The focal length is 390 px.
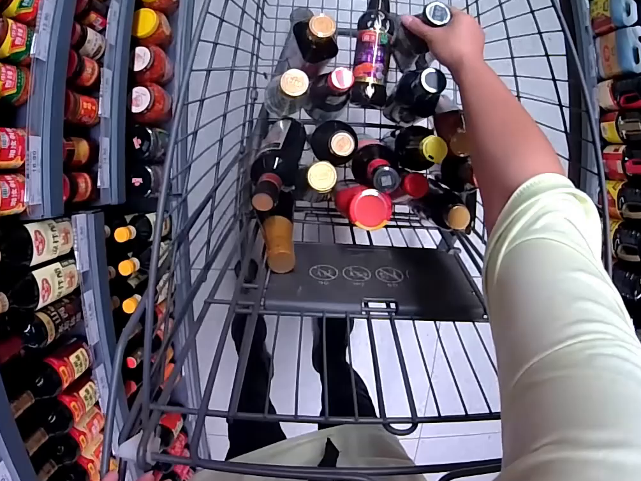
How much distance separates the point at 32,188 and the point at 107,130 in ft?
0.885

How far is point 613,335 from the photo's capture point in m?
0.149

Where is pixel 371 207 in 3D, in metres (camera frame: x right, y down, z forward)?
(0.062, -0.041, 0.474)

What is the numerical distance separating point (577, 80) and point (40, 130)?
4.775ft

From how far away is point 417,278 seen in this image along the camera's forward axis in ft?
1.563

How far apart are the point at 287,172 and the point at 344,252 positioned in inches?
5.52

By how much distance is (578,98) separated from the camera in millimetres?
1036

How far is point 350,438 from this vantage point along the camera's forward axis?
0.579 metres

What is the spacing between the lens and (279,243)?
1.561 ft

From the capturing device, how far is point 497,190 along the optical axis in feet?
0.896

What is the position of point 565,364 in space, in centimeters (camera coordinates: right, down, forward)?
(11.9, 5.5, 15.4)

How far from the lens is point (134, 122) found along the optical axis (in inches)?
31.93

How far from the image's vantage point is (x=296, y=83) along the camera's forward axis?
40.9 cm

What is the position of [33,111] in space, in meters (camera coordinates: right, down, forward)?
(-0.417, -0.208, 0.443)

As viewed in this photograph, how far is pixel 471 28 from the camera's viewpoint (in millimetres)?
396
